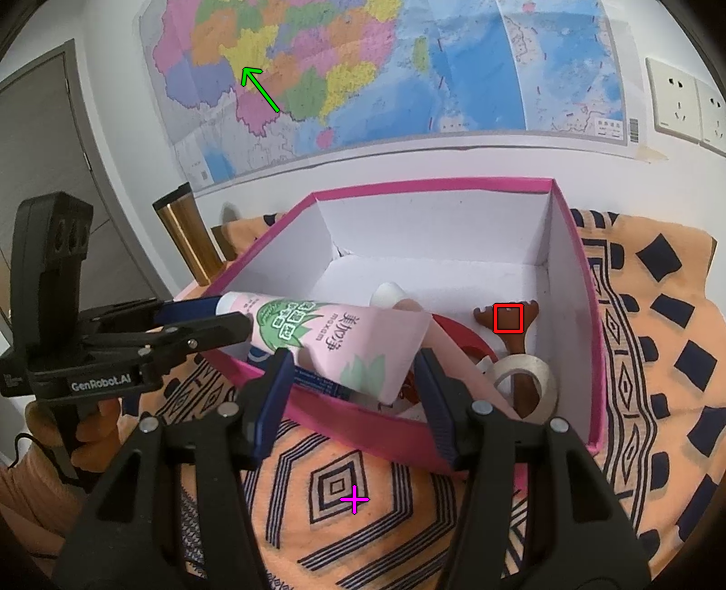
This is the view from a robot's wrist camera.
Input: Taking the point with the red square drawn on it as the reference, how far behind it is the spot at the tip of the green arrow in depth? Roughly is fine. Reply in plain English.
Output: The spot at the tip of the green arrow is 118 mm farther back.
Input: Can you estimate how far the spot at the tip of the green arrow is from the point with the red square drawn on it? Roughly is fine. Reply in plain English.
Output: roughly 518 mm
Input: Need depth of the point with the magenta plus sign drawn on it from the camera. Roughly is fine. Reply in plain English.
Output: It's about 155 mm away.
